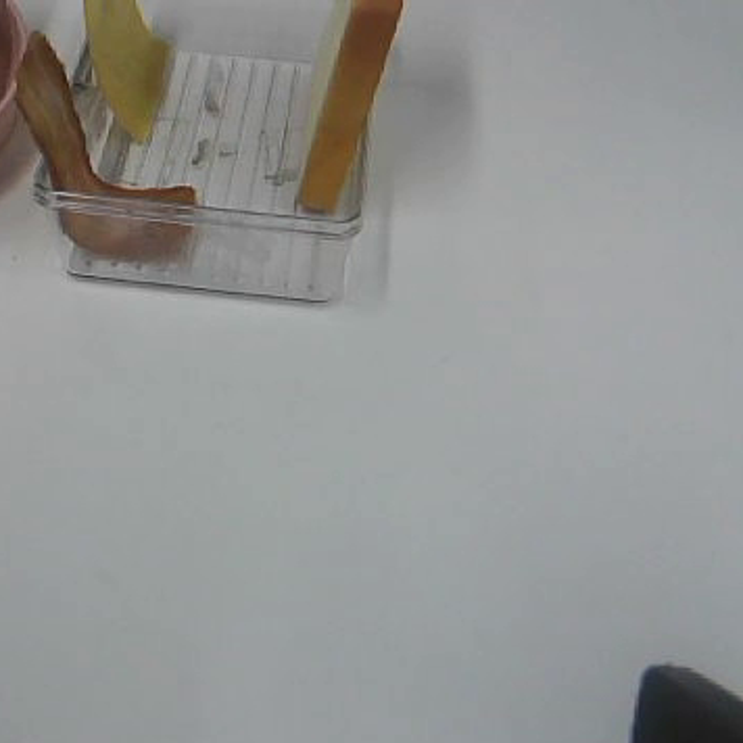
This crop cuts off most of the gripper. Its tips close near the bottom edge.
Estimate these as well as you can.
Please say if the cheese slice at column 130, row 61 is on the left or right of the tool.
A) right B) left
B) left
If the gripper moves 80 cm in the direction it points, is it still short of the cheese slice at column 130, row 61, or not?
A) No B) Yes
A) No
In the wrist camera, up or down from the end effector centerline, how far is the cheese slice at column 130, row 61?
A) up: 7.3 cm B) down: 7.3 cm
A) up: 7.3 cm
